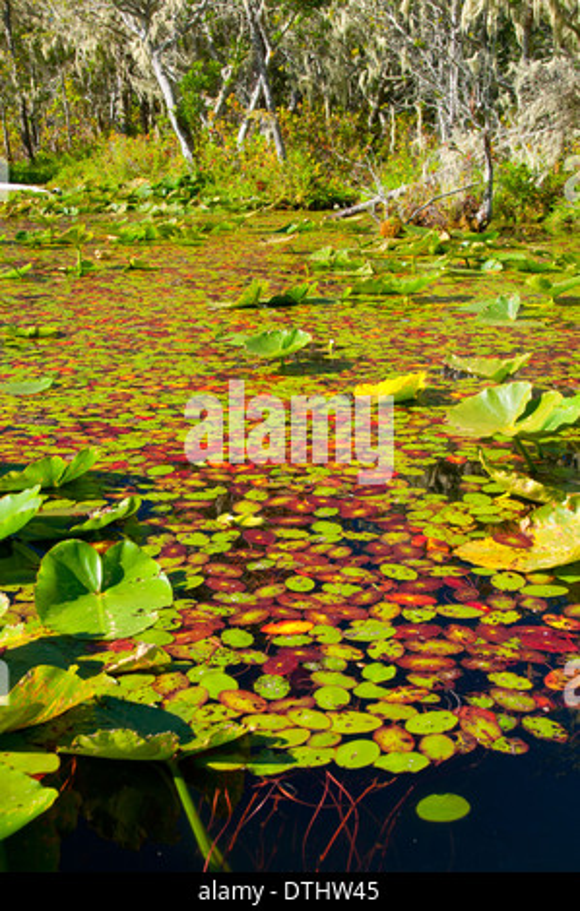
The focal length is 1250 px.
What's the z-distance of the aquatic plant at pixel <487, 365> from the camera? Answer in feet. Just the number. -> 15.8
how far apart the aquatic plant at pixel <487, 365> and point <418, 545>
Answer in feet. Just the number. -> 3.2
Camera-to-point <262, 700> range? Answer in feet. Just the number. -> 12.3
